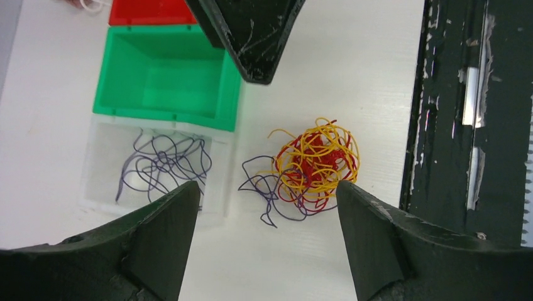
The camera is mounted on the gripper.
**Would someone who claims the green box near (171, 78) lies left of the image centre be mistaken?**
No.

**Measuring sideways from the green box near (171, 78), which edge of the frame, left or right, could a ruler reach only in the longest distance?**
Right.

